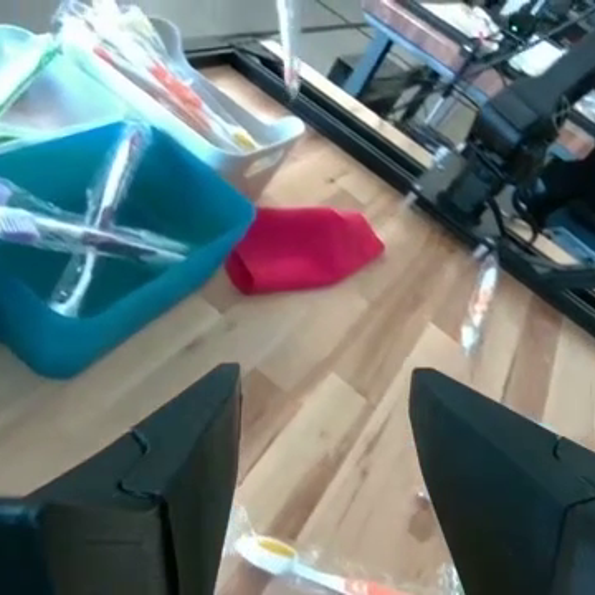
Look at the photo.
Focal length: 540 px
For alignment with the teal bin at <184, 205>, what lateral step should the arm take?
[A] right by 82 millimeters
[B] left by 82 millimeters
B
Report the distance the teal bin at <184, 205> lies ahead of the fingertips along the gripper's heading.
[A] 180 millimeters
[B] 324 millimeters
B
